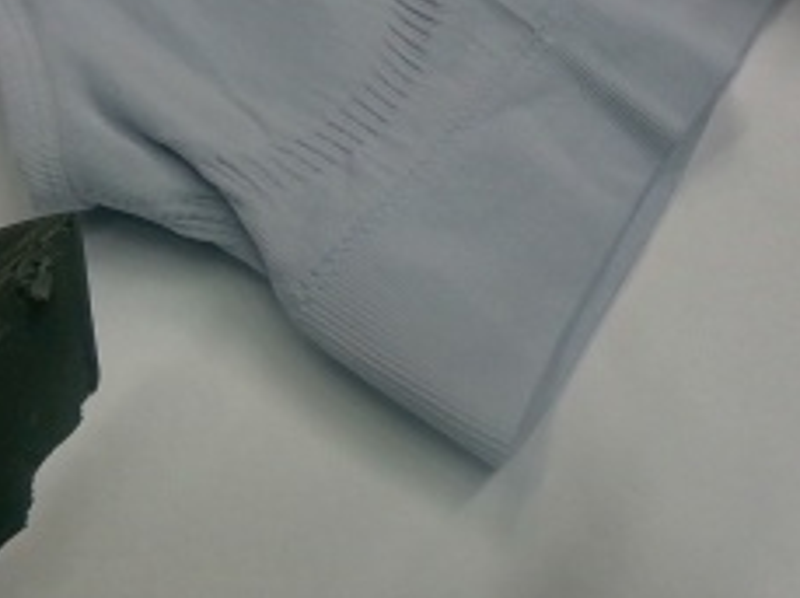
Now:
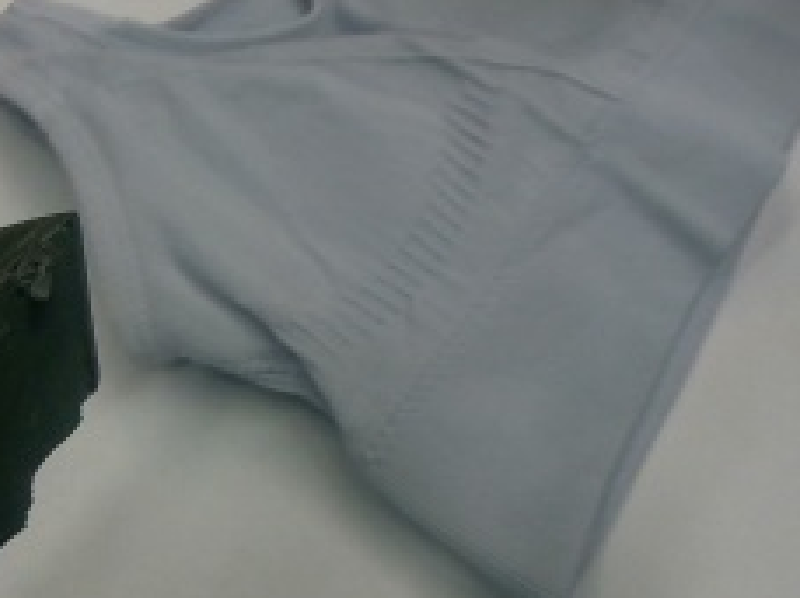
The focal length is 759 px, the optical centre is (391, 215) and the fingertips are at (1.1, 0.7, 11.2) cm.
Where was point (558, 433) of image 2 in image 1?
[506, 290]
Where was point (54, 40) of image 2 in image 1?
out of view
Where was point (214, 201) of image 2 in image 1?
[141, 49]
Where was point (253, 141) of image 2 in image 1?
[187, 2]
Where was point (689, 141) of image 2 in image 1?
[641, 40]
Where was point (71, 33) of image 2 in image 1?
out of view
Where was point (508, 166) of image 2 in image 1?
[457, 43]
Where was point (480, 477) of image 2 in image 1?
[421, 321]
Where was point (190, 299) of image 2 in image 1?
[106, 134]
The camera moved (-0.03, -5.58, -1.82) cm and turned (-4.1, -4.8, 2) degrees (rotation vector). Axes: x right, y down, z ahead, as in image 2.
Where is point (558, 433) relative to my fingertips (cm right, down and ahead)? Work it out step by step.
Match in image 1: (506, 290)
Lens distortion: small
With the camera's turn undone = (506, 290) rotated by (4.1, 4.8, -2) degrees = (573, 231)
Shift in y = 231 − 433 = -202 px
Pixels from centre = 231 − 215 = 16 px
Depth = (focal length × move down − pixels from centre × move ahead) ÷ shift = (759 × (-5.58) − 16 × (-1.82)) ÷ (-202) = (-4235.22 − (-29.12)) ÷ (-202) = -4206.1 ÷ (-202) = 20.8 cm
Right of the camera = (x − centre x) × depth ÷ focal length = (558 − 391) × 20.8 ÷ 759 = 4.6 cm
Down from the camera = (y − centre y) × depth ÷ focal length = (433 − 215) × 20.8 ÷ 759 = 6.0 cm
From the fingertips = (right, down, depth) − fingertips = (4.6, 6.0, 20.8) − (1.1, 0.7, 11.2) = (3.5, 5.3, 9.6) cm
If I closed now, would that point be between the fingertips? no
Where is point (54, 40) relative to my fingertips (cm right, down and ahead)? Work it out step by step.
Match in image 1: out of view, so can't triangulate
Estimated depth ≈ 29.6 cm
Right of the camera = (x − centre x) × depth ÷ focal length = (54 − 391) × 29.6 ÷ 759 = -13.1 cm
Down from the camera = (y − centre y) × depth ÷ focal length = (40 − 215) × 29.6 ÷ 759 = -6.8 cm
From the fingertips = (right, down, depth) − fingertips = (-13.1, -6.8, 29.6) − (1.1, 0.7, 11.2) = (-14.2, -7.5, 18.4) cm
If I closed now, would that point be between the fingertips? no
